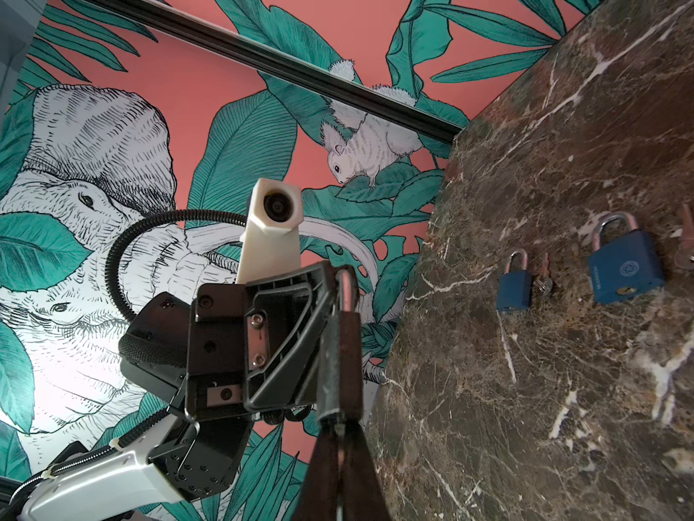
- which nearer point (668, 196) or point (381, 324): Point (668, 196).
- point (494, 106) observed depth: 50.9 centimeters.
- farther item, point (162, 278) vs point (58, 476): Point (162, 278).
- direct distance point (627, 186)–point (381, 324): 51.8 centimeters.
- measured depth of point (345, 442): 7.7 centimeters.
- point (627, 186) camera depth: 23.2 centimeters.
